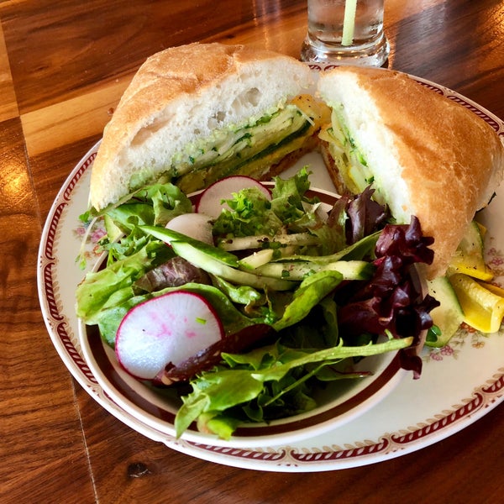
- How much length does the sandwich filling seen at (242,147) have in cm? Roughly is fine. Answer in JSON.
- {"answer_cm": 11}
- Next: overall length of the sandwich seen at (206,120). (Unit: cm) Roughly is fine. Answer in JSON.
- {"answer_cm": 11}
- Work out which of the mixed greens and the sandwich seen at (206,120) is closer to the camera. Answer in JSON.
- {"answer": "mixed greens"}
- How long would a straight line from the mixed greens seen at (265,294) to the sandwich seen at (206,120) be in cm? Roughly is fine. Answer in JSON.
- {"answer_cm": 13}
